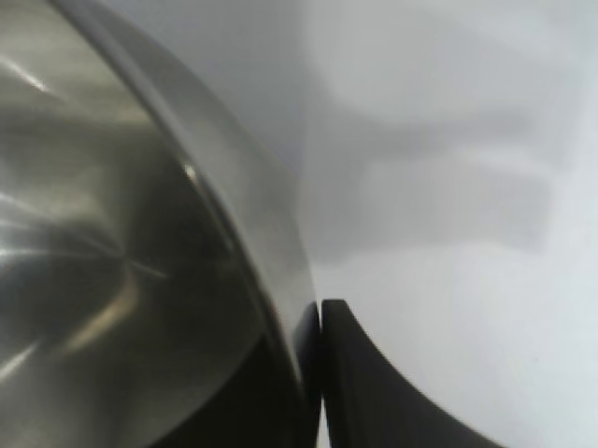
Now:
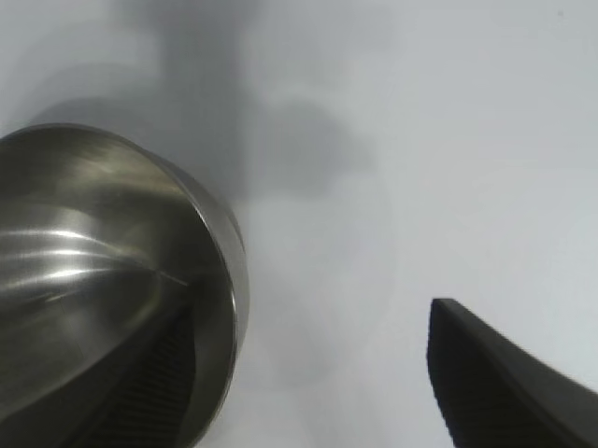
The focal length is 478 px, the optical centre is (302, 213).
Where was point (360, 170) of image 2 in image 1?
out of view
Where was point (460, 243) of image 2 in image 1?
out of view
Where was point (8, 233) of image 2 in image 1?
out of view
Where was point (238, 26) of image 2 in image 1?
out of view
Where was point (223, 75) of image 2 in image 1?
out of view
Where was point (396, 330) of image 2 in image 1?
out of view
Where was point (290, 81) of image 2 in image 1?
out of view
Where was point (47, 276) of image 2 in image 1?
out of view
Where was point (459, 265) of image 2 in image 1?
out of view
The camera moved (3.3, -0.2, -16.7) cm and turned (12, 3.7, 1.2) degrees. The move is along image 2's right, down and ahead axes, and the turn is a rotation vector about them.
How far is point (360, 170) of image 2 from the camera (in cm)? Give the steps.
In image 1: out of view, so can't triangulate
Depth ≈ 31.3 cm
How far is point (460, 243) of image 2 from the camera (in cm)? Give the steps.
In image 1: out of view, so can't triangulate
Depth ≈ 30.0 cm
